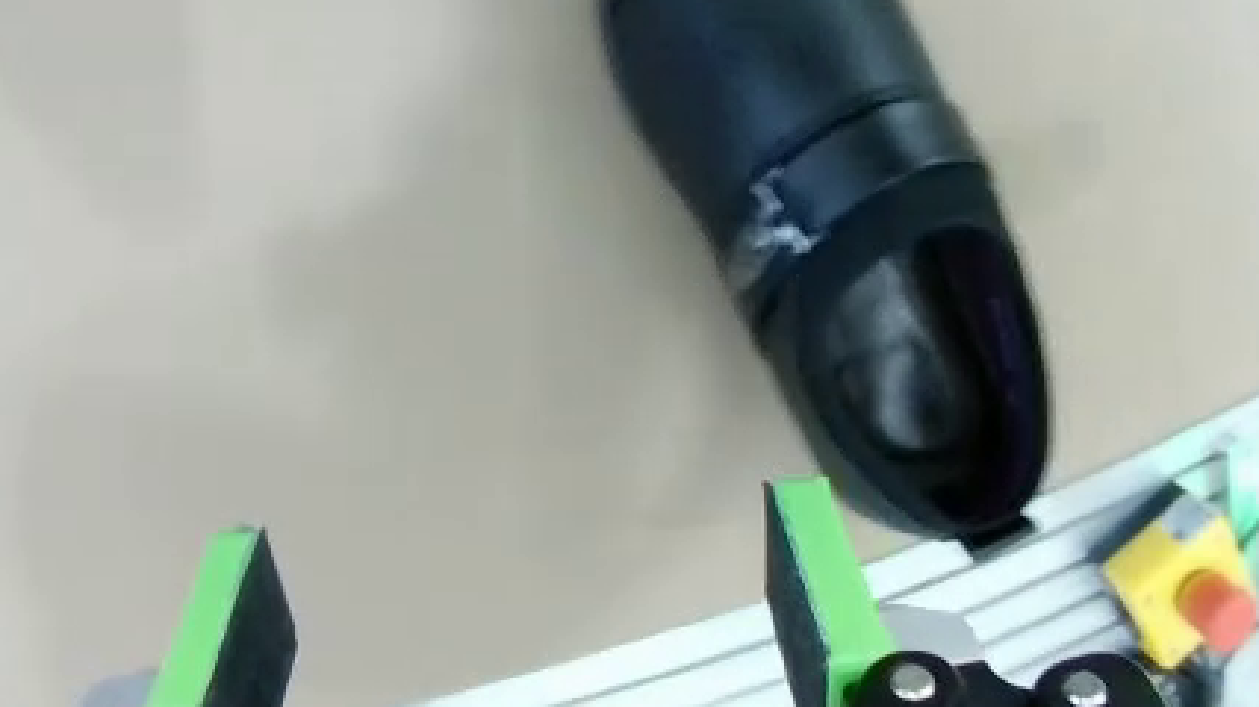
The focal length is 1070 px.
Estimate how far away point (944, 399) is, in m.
0.28
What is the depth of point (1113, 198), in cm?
36.8
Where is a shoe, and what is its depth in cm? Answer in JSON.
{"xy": [785, 101], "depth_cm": 28.7}
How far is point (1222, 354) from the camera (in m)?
0.39
